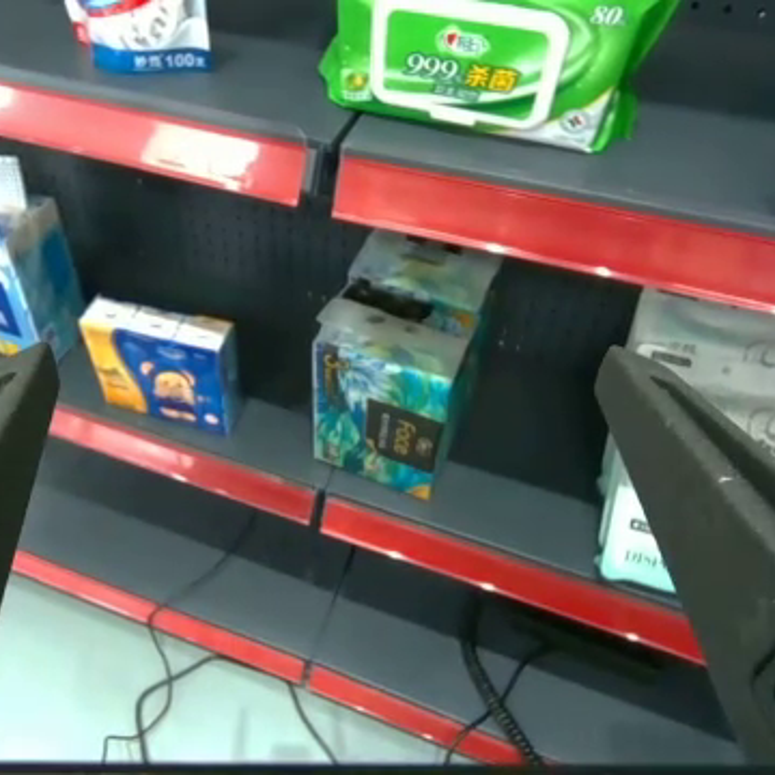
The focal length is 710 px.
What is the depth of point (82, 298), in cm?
93.9
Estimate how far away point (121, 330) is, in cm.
70.0
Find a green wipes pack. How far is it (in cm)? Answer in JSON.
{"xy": [485, 63], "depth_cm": 42.0}
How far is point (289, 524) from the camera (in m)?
1.08
